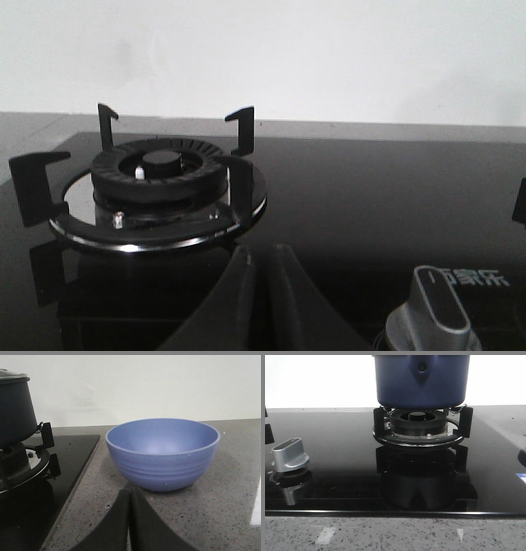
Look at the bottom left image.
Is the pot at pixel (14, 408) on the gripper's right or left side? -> left
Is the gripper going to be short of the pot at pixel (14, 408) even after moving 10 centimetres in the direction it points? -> Yes
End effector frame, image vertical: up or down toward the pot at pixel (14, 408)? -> up
